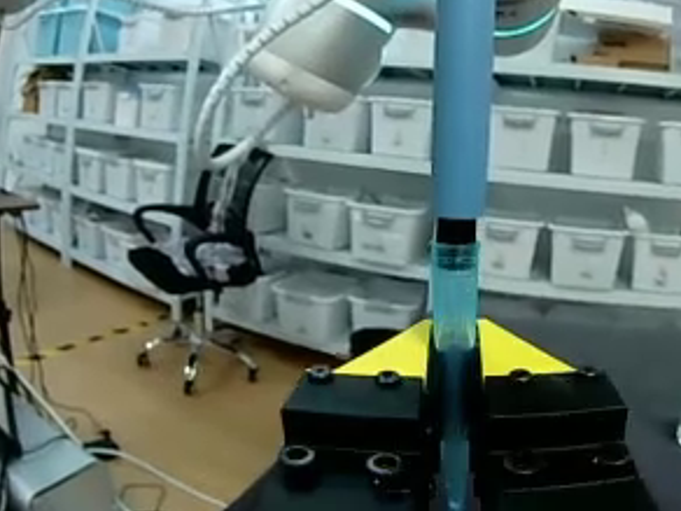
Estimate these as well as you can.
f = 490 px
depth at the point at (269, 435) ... 163 cm
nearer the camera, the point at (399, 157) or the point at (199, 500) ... the point at (199, 500)
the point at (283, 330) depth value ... 224 cm
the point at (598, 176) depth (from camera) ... 160 cm
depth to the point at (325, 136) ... 205 cm
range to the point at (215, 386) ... 191 cm
